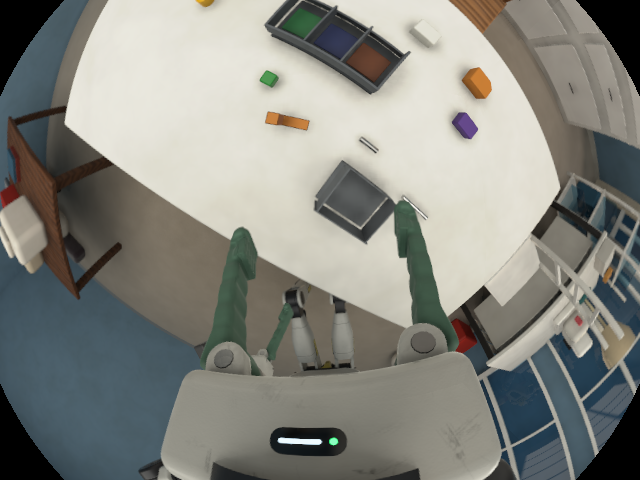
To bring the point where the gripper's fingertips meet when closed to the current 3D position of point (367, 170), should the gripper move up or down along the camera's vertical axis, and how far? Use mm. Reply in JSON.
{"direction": "up", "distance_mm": 139}

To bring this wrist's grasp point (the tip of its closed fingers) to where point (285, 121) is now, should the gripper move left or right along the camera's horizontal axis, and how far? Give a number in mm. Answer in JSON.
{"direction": "left", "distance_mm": 70}

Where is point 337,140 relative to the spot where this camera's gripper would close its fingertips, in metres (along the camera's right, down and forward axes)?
(0.034, -0.192, 0.217)

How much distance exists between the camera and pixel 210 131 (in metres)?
0.374

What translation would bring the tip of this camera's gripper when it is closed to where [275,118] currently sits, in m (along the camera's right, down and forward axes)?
(-0.076, -0.193, 0.130)

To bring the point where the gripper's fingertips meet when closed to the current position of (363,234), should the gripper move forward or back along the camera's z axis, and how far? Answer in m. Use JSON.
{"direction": "forward", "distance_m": 0.263}

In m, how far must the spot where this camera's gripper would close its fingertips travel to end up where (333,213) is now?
0.261

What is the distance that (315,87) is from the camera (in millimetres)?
337

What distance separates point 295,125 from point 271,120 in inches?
3.03

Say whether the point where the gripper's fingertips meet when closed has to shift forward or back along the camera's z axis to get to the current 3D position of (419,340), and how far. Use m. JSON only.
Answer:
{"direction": "back", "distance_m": 0.114}

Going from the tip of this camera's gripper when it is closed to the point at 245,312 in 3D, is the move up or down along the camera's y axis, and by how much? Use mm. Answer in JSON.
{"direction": "down", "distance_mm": 53}

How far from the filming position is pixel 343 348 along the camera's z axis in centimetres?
90.0

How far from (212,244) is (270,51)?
1352 millimetres

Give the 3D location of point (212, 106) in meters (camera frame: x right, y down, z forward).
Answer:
(-0.228, -0.283, 0.345)

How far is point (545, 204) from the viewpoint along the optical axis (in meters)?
0.436

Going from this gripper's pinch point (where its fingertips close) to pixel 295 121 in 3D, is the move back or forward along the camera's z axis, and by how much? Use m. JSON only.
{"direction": "forward", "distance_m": 0.192}

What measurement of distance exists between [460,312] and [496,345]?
2.410ft

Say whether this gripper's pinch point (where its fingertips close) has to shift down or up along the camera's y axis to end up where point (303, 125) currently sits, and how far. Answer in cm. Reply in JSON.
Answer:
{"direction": "up", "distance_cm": 21.6}

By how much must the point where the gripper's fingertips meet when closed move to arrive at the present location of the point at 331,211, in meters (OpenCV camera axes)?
(0.022, -0.050, 0.257)

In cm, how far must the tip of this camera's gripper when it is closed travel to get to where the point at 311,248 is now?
35.0
